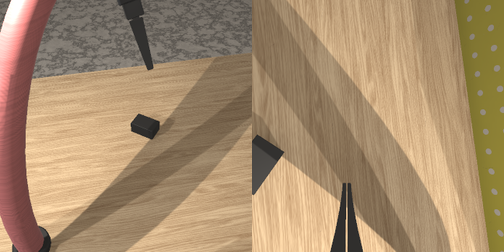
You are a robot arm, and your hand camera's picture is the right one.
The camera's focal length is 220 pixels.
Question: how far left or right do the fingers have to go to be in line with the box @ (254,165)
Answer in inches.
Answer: Taken left-right from the claw, the box @ (254,165) is located 5.9 in left.

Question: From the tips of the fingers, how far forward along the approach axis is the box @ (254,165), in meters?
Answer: For the fingertips to be even with the box @ (254,165), the arm must advance 0.195 m.

